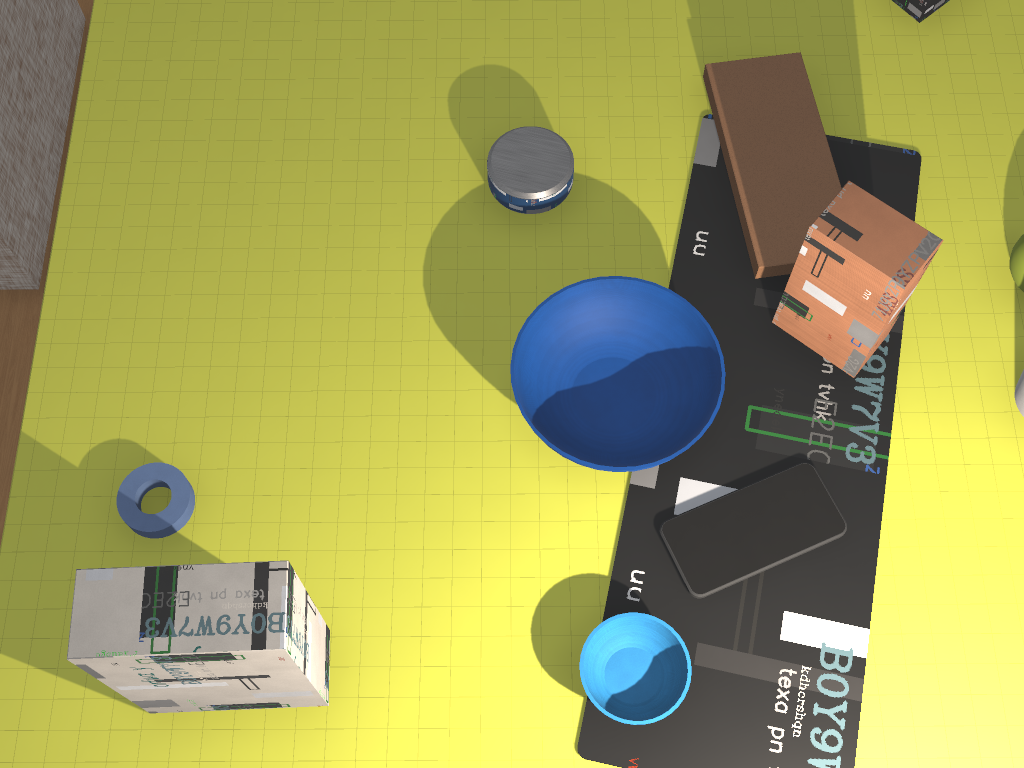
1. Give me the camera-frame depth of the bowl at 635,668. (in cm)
~104.7 centimetres.
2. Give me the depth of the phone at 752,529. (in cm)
~109.2 centimetres.
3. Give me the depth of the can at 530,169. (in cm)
~121.9 centimetres.
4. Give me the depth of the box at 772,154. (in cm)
~123.6 centimetres.
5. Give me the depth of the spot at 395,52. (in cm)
~132.2 centimetres.
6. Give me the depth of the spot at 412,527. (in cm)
~110.7 centimetres.
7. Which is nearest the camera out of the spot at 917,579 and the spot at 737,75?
The spot at 917,579.
